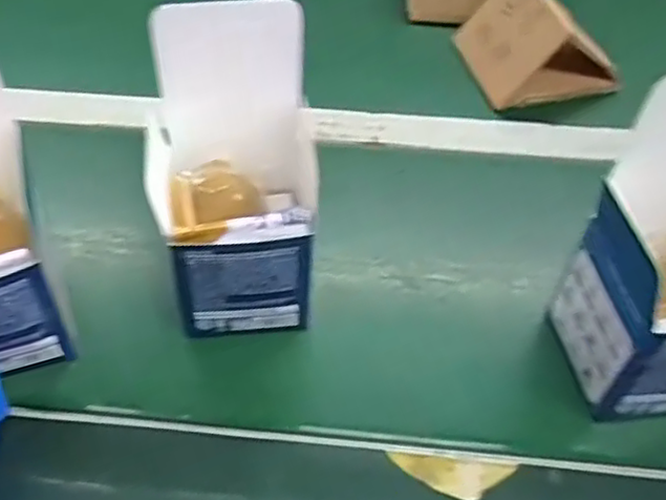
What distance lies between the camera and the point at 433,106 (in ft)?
2.195

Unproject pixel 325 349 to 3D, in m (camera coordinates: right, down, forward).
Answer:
(-0.007, 0.080, 0.579)

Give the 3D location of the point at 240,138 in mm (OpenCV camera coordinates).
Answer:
(-57, -69, 435)

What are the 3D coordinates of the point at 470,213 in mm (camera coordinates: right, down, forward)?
(97, -26, 521)

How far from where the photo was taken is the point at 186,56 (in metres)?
0.393

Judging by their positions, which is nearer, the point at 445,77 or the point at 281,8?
the point at 281,8

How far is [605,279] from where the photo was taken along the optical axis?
40.5 centimetres

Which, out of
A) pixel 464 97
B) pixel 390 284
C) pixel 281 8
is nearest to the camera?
pixel 281 8

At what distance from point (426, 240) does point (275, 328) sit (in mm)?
150

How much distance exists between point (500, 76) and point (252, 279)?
32.1 centimetres

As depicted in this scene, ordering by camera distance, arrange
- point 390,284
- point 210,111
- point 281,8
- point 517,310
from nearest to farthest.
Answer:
point 281,8 → point 210,111 → point 517,310 → point 390,284

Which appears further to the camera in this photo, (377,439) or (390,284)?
(390,284)

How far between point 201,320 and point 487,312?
21.0 centimetres

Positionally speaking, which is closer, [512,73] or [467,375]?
[467,375]

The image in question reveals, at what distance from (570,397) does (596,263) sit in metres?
0.106

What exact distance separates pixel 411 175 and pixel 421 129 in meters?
0.066

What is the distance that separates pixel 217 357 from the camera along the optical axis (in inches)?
18.50

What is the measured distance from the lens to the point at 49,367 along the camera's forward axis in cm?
43.3

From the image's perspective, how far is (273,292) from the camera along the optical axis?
1.399 feet

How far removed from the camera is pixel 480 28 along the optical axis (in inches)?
25.11

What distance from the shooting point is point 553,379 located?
0.484 meters

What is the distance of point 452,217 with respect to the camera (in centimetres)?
53.1

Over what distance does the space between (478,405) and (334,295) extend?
13.9 centimetres
